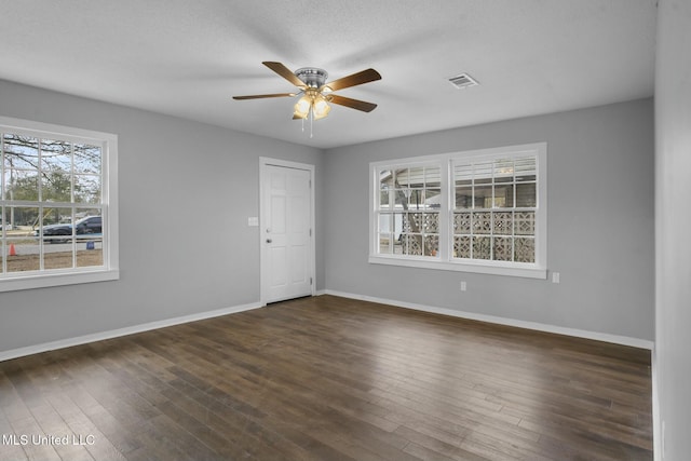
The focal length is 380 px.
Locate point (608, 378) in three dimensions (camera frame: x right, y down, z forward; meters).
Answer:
(2.17, 1.22, 3.13)

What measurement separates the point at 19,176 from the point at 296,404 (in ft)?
11.4

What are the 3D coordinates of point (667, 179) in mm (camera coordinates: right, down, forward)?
(1264, -199, 1490)

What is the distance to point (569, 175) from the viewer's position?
4.34 metres

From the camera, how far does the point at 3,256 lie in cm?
360

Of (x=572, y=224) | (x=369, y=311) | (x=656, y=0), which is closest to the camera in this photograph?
(x=656, y=0)

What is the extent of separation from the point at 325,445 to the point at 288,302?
384 cm

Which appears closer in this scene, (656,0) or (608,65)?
(656,0)

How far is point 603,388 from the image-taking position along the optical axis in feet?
9.69

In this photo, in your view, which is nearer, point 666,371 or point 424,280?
point 666,371

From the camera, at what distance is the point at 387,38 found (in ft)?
8.83

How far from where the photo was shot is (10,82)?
3.54 metres

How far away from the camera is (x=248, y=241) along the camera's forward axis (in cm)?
555

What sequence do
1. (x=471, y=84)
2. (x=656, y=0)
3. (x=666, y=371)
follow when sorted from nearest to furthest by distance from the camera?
(x=666, y=371), (x=656, y=0), (x=471, y=84)

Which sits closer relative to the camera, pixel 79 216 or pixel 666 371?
pixel 666 371

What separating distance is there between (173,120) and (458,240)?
4025 mm

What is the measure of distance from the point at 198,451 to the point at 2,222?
3.10 metres

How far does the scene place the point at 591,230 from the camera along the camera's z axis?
13.9 feet

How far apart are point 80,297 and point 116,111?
2.04 m

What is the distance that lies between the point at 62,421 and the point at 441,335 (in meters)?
3.44

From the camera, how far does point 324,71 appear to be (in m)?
3.17

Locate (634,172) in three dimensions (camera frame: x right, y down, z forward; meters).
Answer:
(3.00, -0.61, 3.95)

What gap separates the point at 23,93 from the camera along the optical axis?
3.61 metres
